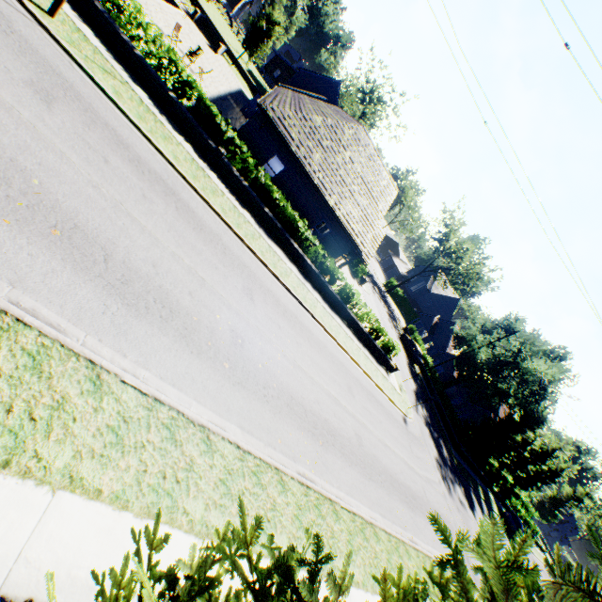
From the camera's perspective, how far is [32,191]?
6273 millimetres

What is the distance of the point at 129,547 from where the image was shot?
15.0ft

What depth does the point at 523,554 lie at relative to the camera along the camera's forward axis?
179 cm

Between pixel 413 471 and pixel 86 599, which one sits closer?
pixel 86 599

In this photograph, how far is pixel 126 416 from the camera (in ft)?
18.0

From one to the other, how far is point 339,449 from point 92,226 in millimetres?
10905

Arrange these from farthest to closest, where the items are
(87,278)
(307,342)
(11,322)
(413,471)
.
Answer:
(413,471), (307,342), (87,278), (11,322)

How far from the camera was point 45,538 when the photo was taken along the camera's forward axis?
12.8 feet

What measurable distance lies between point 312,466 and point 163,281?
24.0 ft

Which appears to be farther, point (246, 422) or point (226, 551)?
point (246, 422)

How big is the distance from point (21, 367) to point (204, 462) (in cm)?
373

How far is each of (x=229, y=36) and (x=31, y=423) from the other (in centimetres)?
6685

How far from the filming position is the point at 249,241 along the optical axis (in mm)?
14258

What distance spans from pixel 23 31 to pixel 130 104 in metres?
3.10

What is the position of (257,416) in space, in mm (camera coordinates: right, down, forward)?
(-1260, 3320, 8672)

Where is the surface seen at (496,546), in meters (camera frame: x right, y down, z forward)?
(0.81, 1.02, 1.25)

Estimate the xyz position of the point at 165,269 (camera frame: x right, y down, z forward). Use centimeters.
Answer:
(-383, -89, 848)

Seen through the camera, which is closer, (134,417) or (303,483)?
(134,417)

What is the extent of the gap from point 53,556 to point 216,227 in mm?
10637

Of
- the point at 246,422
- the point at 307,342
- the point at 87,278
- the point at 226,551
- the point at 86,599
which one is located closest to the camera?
the point at 226,551

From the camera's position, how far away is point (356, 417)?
14781 mm

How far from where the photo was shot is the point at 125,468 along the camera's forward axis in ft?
16.6

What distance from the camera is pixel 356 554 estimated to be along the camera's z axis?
916 cm
